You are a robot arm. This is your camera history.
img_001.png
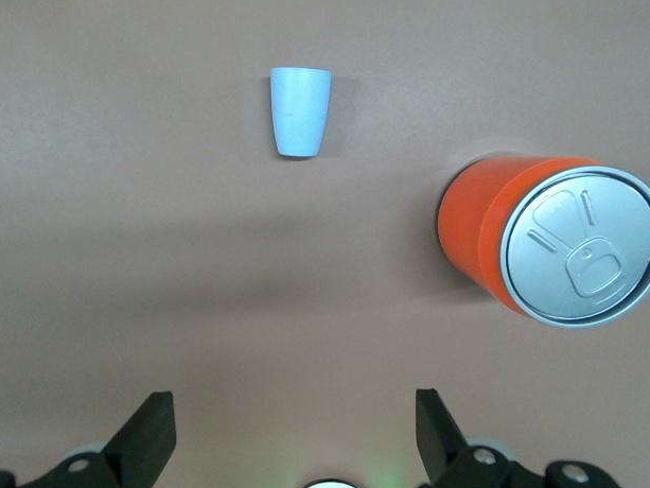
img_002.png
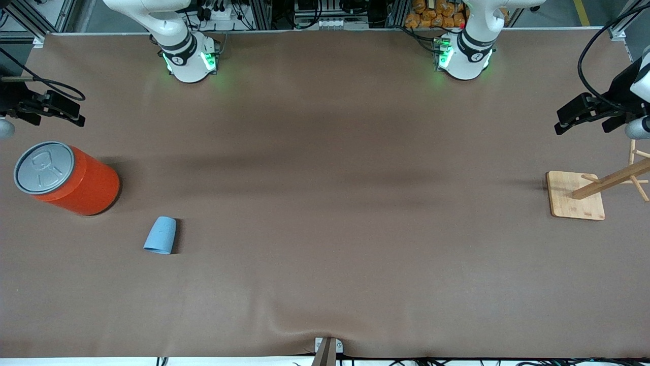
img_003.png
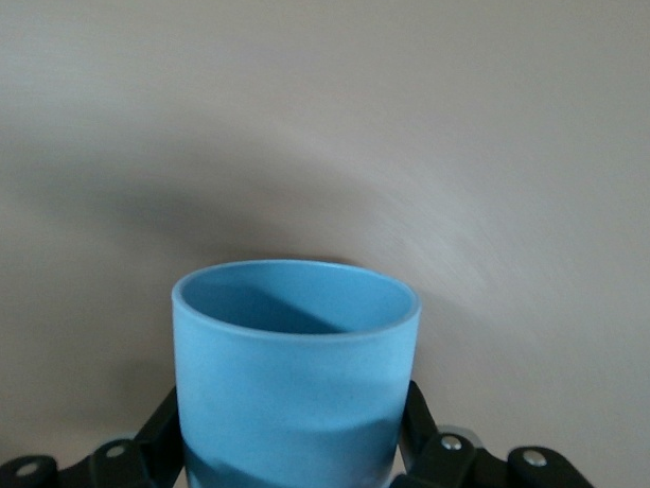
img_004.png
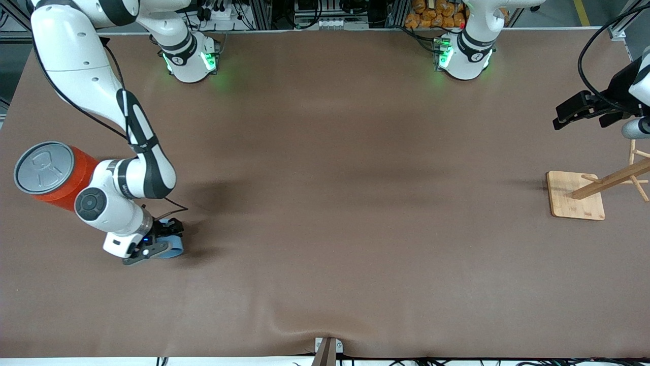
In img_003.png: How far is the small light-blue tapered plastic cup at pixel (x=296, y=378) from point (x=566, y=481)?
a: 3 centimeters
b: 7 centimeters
b
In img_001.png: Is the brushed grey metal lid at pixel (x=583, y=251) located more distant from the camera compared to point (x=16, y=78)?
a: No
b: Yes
a
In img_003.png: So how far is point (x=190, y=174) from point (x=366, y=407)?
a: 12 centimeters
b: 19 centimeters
a
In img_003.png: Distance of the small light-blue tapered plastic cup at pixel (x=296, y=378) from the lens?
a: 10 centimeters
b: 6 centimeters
a
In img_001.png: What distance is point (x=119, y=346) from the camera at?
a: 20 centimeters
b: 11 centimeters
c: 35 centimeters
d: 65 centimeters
d
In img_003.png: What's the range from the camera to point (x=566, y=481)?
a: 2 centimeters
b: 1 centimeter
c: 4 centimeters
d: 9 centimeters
d
